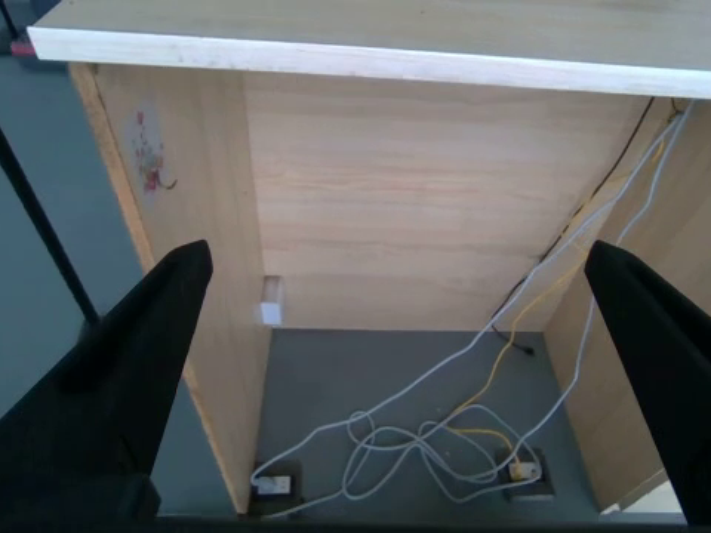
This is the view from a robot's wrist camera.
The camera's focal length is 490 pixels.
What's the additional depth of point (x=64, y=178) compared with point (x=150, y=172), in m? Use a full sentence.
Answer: The camera's distance to point (x=64, y=178) is greater than its distance to point (x=150, y=172) by 1.40 m.
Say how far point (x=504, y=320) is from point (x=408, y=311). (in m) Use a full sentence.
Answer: The estimated distance from point (x=408, y=311) to point (x=504, y=320) is 0.26 m.
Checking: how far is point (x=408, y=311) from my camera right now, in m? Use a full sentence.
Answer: The distance from the camera to point (x=408, y=311) comes out to 1.27 m.
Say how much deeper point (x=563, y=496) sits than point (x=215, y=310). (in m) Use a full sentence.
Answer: The distance from the camera to point (x=563, y=496) exceeds that to point (x=215, y=310) by 0.40 m.
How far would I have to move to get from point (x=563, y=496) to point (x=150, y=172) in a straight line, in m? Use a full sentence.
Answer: From point (x=563, y=496) to point (x=150, y=172) it is 1.09 m.
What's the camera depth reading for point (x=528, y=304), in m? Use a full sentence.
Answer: Point (x=528, y=304) has a depth from the camera of 1.25 m.
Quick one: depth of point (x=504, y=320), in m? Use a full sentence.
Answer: The depth of point (x=504, y=320) is 1.30 m.
